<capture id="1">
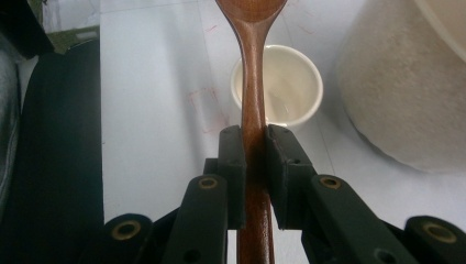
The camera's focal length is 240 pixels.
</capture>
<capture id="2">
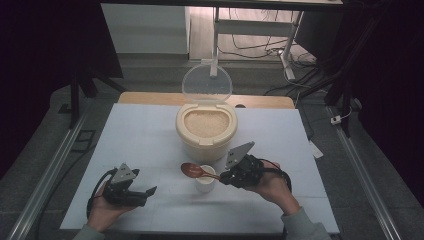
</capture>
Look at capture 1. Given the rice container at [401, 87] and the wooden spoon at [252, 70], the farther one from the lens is the rice container.
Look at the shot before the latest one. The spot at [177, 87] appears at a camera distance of 23.4 cm.
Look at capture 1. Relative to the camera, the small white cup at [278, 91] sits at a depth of 21.4 cm.
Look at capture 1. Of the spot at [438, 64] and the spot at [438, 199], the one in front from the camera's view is the spot at [438, 64].
